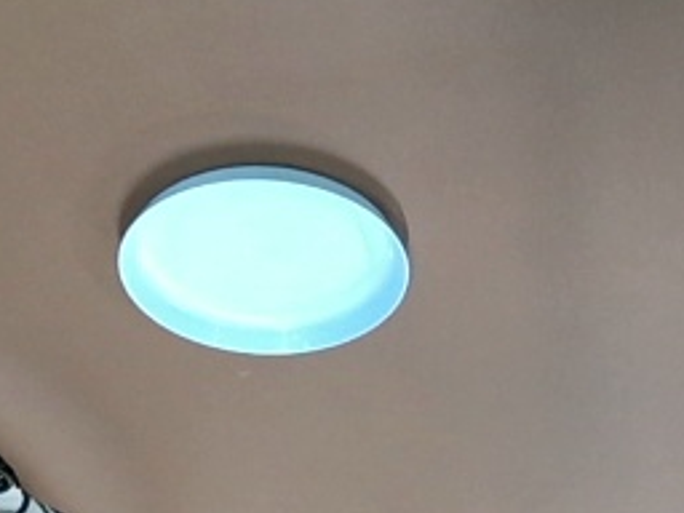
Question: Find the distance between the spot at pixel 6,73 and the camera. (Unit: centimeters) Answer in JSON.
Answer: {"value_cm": 56.2}

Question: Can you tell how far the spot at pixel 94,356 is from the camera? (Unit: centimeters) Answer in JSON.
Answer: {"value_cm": 77.8}

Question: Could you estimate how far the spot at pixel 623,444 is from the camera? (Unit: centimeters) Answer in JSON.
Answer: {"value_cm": 89.3}

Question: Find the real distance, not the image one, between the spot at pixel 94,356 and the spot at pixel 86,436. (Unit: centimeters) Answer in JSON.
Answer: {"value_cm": 13.3}

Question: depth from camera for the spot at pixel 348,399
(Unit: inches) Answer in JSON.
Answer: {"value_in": 32.6}

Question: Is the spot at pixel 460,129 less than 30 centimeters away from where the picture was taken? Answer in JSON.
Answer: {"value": false}

